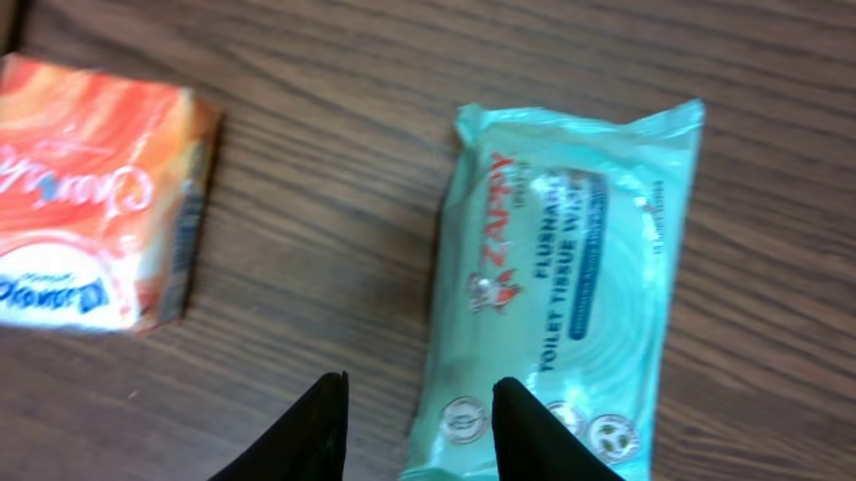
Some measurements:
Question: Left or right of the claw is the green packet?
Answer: Right.

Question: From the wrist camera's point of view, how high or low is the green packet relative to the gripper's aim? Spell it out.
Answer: Up one inch.

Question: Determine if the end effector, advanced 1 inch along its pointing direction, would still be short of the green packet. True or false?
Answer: True.

